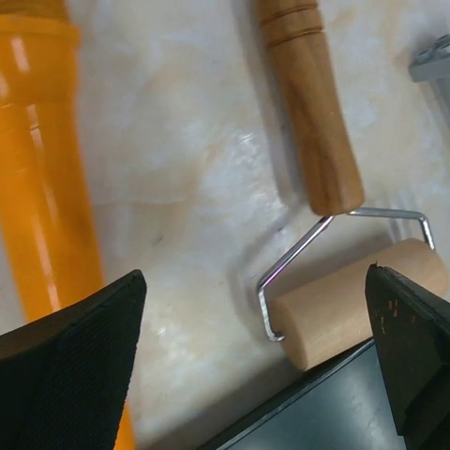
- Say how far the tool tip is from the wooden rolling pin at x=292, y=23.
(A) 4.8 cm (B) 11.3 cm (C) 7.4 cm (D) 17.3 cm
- (B) 11.3 cm
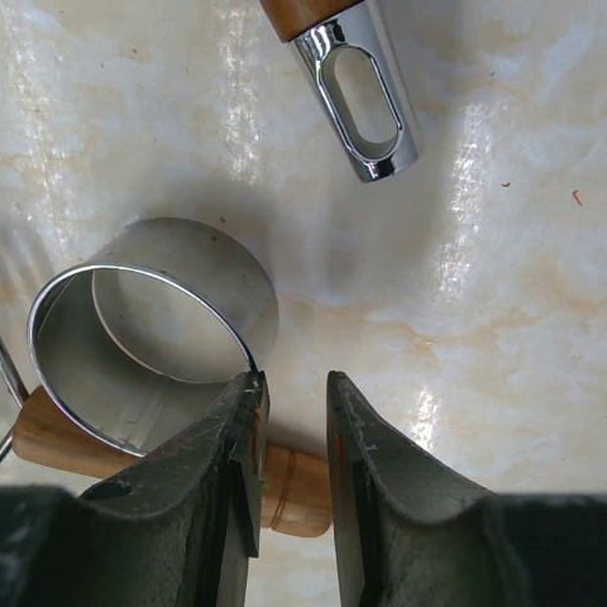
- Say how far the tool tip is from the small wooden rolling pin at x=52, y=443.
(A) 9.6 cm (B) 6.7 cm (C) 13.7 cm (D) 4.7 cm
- (A) 9.6 cm
